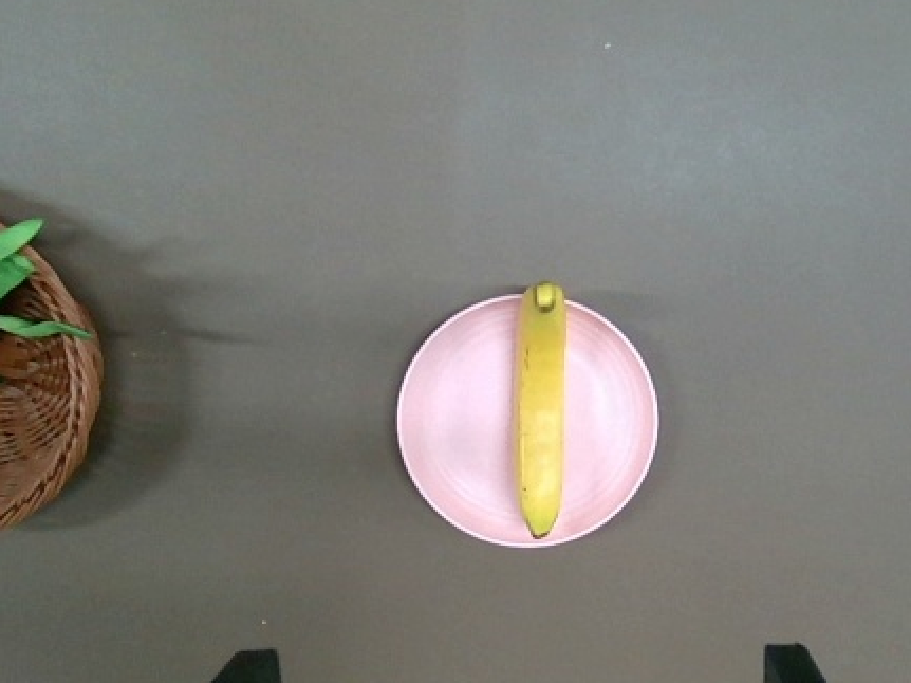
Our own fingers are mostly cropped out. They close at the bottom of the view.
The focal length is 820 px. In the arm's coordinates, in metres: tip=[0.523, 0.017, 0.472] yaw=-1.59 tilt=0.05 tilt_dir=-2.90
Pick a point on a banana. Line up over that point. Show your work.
Banana: pixel (542, 328)
Going straight down, the gripper lands at: (547, 350)
Error right in the image ≈ -0.003 m
Error up in the image ≈ 0.015 m
Image right, in the arm's axes = (cos(yaw), sin(yaw)) = (cos(-1.59), sin(-1.59)) = (-0.019, -1.000)
Image up, in the arm's axes = (-sin(yaw), cos(yaw)) = (1.000, -0.019)
Move = error right × image right + error up × image up = -0.003 × (-0.019, -1.000) + 0.015 × (1.000, -0.019) = (0.015, 0.003) m
New position = tip + move = (0.523, 0.017) + (0.015, 0.003) = (0.538, 0.020) m
Length of the move = √(0.015² + 0.003²) = 0.015 m
Lined up already (within 0.02 m)? 0.015 < 0.02, so yes
